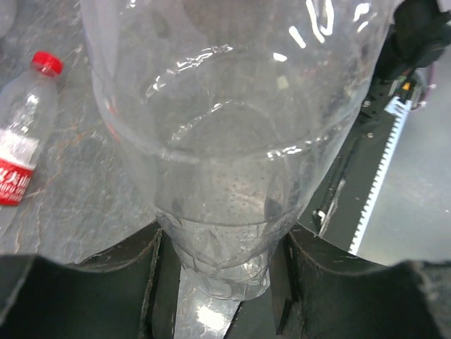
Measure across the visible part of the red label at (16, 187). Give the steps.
True size ≈ 4.6 cm
Edges: (16, 164), (16, 205)
Size in pixels = 205 - 164 = 41 px
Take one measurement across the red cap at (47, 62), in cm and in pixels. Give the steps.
True size ≈ 2.5 cm
Edges: (41, 72), (53, 55)
Size in pixels = √((53 - 41)² + (72 - 55)²) = 21 px
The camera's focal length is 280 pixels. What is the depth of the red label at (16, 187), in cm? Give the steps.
Depth = focal length · true size / size in pixels = 280 · 4.6 / 41 = 31.4 cm
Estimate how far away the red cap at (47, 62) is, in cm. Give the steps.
Depth = focal length · true size / size in pixels = 280 · 2.5 / 21 = 33.3 cm
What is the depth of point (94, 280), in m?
0.044
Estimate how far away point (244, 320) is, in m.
0.362
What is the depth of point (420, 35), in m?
0.375
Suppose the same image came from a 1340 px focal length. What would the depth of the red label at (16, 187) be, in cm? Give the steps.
Depth = focal length · true size / size in pixels = 1340 · 4.6 / 41 = 150.3 cm
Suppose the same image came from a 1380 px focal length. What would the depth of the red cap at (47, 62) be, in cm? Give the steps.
Depth = focal length · true size / size in pixels = 1380 · 2.5 / 21 = 164.3 cm
